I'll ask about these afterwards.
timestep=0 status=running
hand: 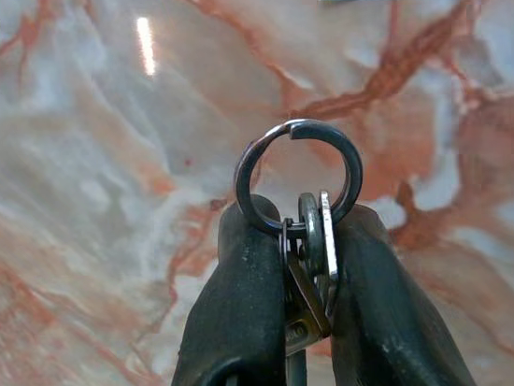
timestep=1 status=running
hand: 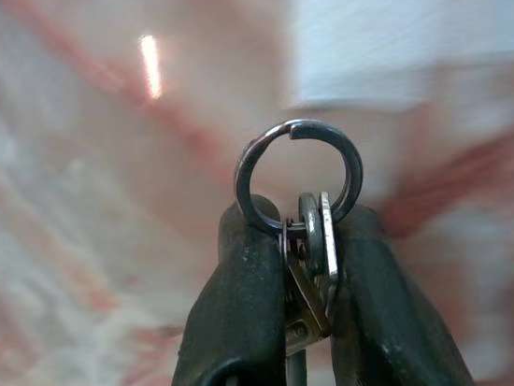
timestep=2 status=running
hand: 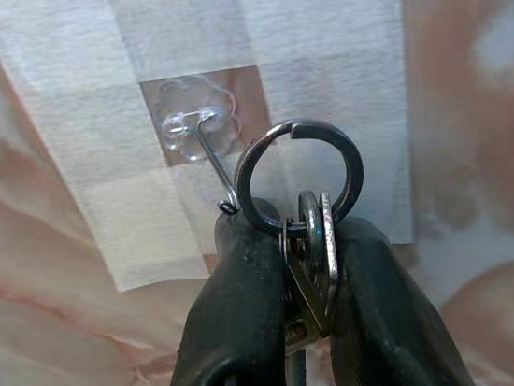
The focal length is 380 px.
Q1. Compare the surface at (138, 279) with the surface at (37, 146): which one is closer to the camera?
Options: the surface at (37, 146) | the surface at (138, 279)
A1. the surface at (37, 146)

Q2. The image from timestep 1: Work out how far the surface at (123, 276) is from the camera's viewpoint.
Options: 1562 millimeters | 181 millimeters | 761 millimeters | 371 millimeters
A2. 181 millimeters

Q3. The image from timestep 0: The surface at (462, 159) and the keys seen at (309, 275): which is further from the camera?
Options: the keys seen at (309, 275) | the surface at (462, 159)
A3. the surface at (462, 159)

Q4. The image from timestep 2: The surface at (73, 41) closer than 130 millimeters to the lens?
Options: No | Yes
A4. Yes

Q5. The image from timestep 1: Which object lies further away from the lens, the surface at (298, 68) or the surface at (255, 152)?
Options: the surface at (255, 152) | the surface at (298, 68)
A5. the surface at (298, 68)

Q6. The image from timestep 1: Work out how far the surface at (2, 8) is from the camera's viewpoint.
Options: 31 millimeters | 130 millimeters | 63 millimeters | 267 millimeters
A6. 130 millimeters

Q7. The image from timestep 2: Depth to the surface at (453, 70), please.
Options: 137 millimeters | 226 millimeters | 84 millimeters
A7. 84 millimeters

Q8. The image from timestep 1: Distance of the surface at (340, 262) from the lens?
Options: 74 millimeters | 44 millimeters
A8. 74 millimeters

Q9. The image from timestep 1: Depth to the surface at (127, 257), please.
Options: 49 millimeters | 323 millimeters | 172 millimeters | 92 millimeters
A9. 172 millimeters

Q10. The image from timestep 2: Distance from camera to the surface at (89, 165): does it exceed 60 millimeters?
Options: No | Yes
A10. Yes

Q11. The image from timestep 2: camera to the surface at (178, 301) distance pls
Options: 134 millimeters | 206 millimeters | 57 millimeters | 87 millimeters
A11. 134 millimeters

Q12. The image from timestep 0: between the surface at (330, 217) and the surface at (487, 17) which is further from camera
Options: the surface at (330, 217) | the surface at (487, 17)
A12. the surface at (487, 17)

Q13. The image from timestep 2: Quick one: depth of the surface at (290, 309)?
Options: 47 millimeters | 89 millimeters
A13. 89 millimeters

